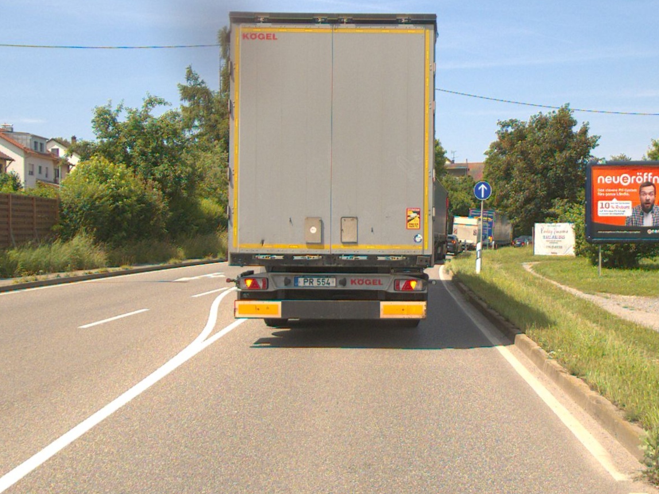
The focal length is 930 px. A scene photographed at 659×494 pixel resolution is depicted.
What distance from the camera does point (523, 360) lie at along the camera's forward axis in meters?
10.6

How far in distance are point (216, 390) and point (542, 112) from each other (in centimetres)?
5191

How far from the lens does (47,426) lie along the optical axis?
23.8ft

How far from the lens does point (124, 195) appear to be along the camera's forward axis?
31.2 metres

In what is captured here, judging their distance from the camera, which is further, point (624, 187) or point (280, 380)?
point (624, 187)

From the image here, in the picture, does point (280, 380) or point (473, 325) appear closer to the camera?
point (280, 380)

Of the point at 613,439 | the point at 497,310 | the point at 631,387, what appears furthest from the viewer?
the point at 497,310

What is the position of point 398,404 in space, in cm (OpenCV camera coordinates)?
(59, 128, 791)

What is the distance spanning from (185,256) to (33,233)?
10958mm

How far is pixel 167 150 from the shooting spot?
38.5 meters

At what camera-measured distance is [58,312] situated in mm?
16068

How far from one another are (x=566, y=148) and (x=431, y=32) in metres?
46.0

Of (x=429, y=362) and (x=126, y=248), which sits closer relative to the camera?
(x=429, y=362)

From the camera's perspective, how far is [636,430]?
20.5 ft

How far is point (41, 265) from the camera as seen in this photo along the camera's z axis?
2469 cm

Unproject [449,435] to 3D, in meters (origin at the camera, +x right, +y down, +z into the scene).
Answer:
(0.88, 1.32, 6.80)

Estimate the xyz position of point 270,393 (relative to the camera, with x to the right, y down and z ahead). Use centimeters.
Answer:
(-53, 128, 855)

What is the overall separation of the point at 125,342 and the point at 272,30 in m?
4.25

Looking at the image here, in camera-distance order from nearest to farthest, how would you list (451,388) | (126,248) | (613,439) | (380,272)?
(613,439) < (451,388) < (380,272) < (126,248)

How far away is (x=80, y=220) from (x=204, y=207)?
14309 mm

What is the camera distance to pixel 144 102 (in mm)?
39594

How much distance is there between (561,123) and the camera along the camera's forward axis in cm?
5538

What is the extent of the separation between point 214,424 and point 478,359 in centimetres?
426
